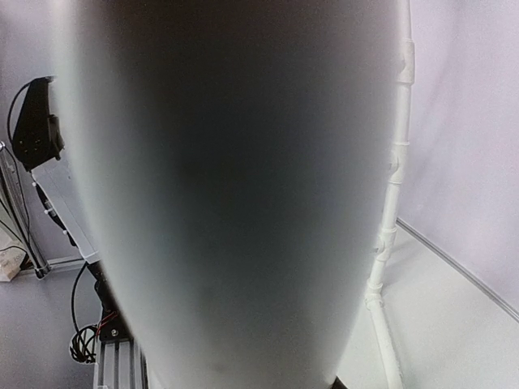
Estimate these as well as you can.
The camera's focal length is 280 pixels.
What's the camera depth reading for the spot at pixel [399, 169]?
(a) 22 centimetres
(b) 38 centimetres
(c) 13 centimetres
b
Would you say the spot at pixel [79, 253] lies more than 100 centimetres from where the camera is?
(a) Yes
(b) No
b
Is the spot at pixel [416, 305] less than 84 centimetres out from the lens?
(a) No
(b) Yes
b
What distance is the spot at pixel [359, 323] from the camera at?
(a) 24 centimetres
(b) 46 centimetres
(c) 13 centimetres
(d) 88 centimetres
b
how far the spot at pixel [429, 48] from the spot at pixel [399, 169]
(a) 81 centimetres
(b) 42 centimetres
b
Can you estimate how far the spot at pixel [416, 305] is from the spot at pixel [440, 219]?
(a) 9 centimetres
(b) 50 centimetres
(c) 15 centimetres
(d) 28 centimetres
d
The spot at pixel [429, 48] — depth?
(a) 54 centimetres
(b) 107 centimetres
a
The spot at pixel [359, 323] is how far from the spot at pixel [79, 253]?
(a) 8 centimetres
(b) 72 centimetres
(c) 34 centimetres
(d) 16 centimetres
b
